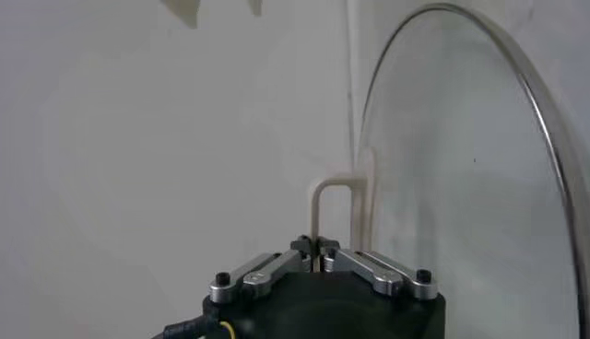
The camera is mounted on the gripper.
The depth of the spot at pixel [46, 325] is 57.5 cm.
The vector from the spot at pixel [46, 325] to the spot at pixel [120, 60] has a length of 52.1 cm.
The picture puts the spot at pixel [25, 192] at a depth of 55.5 cm.
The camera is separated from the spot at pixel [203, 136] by 54.7 cm.
